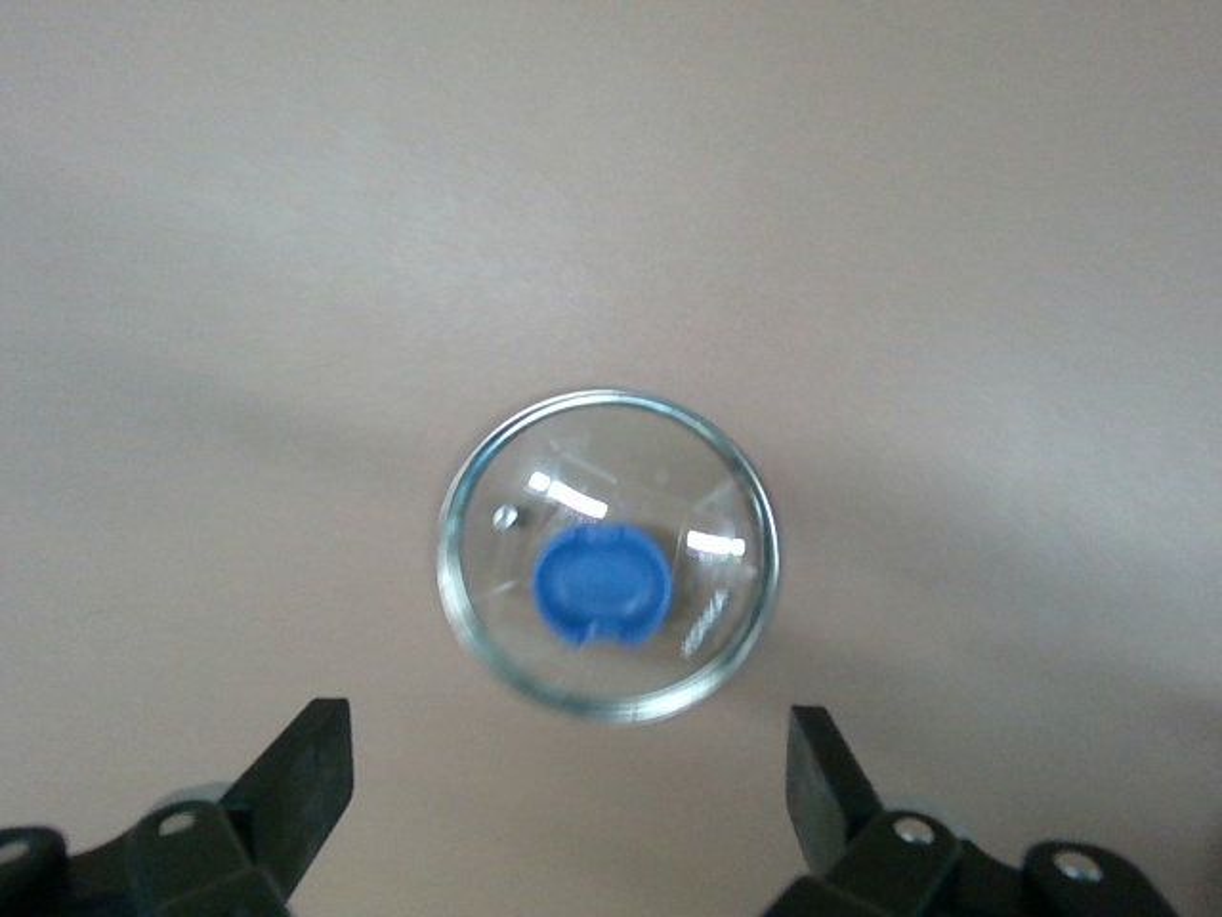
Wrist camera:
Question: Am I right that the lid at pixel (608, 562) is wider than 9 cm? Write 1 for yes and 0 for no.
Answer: 1

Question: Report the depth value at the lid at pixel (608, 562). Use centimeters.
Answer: Around 32 cm.

